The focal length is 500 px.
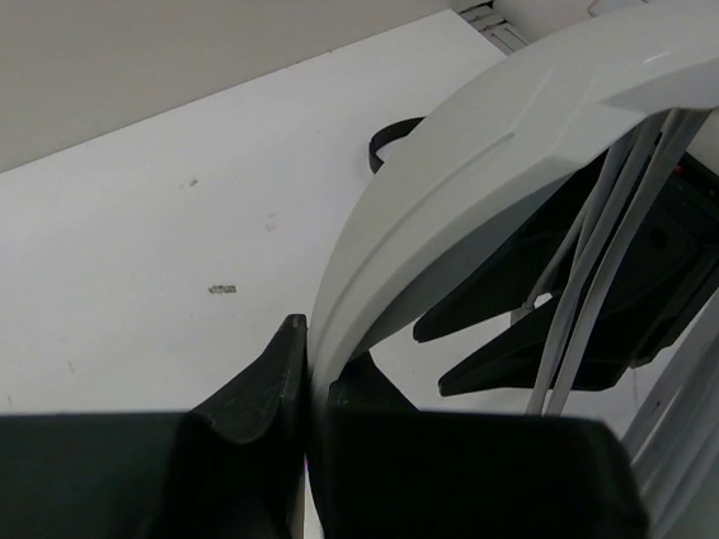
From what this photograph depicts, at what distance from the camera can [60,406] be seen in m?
0.485

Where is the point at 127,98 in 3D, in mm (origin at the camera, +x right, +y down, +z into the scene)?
(-311, -229, 658)

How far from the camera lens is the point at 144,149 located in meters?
0.666

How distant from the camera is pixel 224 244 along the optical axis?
590 mm

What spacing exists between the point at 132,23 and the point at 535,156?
25.74 inches

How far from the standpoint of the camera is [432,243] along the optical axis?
8.3cm

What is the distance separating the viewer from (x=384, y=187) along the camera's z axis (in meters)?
0.098

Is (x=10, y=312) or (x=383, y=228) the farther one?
(x=10, y=312)

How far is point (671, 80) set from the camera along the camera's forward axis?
0.250ft

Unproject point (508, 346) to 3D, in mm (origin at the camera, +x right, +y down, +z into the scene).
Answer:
(62, 32, 208)

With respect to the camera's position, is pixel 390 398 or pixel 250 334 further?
pixel 250 334

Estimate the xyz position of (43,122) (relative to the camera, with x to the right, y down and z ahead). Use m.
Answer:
(-0.402, -0.187, 0.619)

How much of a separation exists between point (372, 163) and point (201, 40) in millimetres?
283

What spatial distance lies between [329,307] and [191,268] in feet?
1.681

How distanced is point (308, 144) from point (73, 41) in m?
0.301

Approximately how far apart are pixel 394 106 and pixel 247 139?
216 millimetres

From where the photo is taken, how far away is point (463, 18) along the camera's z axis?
2.832 ft

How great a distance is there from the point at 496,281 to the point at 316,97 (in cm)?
56.7

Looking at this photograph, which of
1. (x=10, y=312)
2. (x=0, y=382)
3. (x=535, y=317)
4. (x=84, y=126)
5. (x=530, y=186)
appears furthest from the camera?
(x=84, y=126)

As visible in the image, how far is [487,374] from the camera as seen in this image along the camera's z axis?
0.217 m

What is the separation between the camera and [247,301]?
55.2cm

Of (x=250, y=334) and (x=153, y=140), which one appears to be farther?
(x=153, y=140)

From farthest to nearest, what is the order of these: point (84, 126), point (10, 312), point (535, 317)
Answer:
point (84, 126) > point (10, 312) > point (535, 317)
